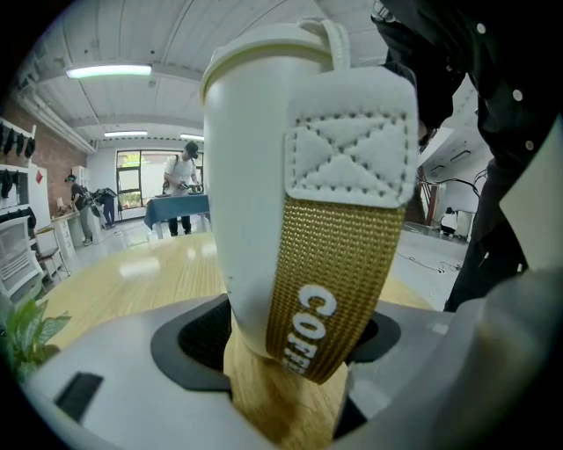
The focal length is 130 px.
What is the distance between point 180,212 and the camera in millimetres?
1358

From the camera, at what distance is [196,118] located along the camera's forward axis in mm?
2655

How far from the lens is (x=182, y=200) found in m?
1.353

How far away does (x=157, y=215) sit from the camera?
1.159 metres
